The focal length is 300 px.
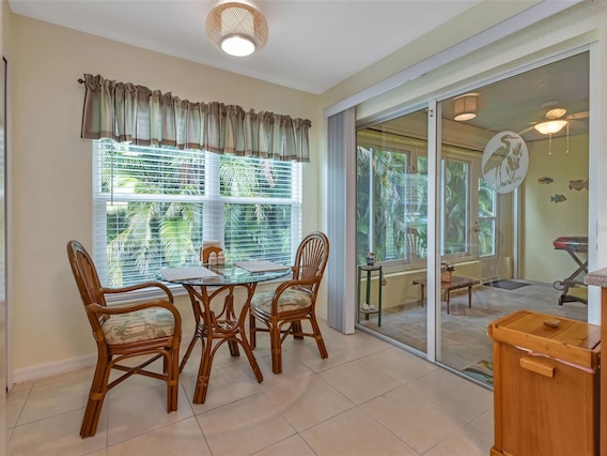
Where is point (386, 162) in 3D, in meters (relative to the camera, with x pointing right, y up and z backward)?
(0.81, 0.64, -2.98)

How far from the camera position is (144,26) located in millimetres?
2189

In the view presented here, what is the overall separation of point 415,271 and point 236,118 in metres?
2.18

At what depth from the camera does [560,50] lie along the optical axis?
1740 mm

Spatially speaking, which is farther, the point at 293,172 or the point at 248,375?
the point at 293,172

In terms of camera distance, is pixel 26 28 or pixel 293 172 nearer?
pixel 26 28

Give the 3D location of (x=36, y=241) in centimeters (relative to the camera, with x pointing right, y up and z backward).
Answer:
(-191, -10, -207)

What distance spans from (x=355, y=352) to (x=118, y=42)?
3.21m

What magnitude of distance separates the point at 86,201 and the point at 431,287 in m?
2.81

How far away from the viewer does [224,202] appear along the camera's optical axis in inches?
113

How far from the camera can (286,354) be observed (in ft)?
8.31

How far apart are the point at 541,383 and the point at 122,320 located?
2173 millimetres

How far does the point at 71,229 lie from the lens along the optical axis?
219 cm

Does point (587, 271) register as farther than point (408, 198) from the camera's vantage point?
No

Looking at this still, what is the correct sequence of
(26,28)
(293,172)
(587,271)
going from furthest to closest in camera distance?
(293,172)
(26,28)
(587,271)

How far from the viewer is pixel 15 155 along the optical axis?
6.51 feet

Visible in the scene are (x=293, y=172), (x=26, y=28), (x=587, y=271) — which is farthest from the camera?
(x=293, y=172)

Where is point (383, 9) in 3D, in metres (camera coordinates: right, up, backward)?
(0.54, 1.49, -2.07)

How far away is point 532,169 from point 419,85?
3.51 ft

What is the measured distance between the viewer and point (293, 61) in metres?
2.74

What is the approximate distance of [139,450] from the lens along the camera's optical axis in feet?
4.83

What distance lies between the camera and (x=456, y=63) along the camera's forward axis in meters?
2.17

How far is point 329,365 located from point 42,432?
180 cm
